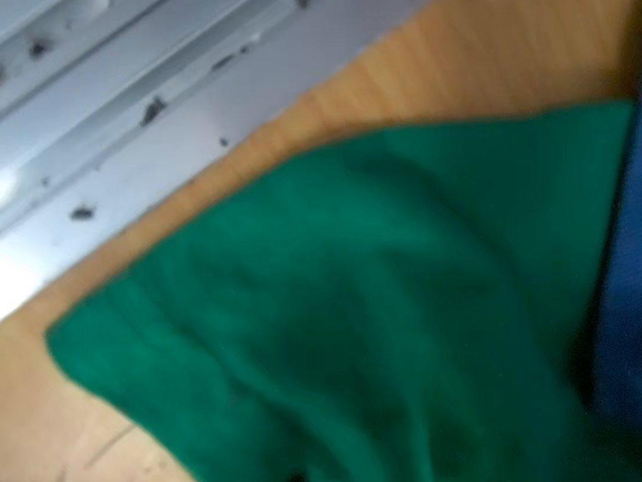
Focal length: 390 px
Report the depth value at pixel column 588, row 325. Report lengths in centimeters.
About 9.3 cm
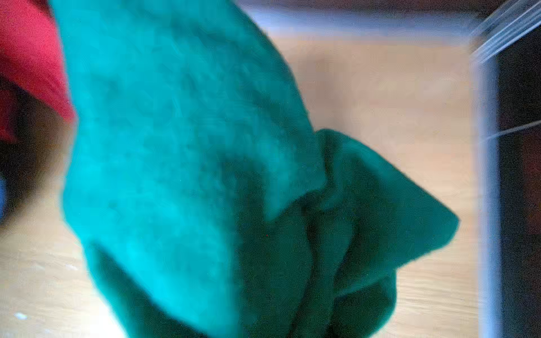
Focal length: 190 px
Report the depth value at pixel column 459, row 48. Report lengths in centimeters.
About 26.4 cm
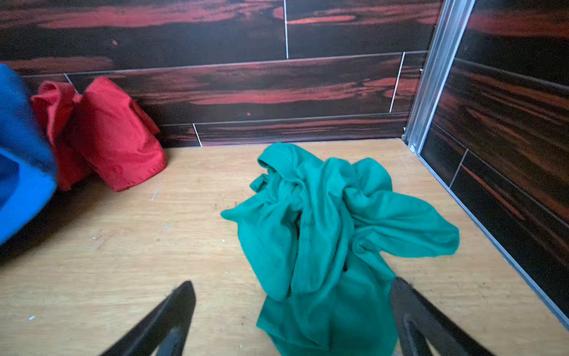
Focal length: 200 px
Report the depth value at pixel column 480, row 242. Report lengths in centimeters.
About 23.5 cm
